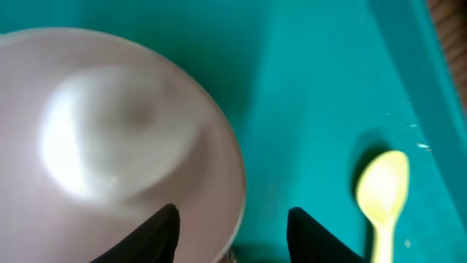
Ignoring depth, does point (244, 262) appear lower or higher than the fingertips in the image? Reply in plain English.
Point (244, 262) is lower in the image.
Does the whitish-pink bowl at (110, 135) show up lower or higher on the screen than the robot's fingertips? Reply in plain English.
In the frame, the whitish-pink bowl at (110, 135) appears higher than the robot's fingertips.
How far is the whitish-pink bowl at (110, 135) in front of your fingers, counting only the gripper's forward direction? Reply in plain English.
In the gripper's forward direction, the gap from the tips to the whitish-pink bowl at (110, 135) measures 1.7 inches.
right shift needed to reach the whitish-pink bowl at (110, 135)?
No
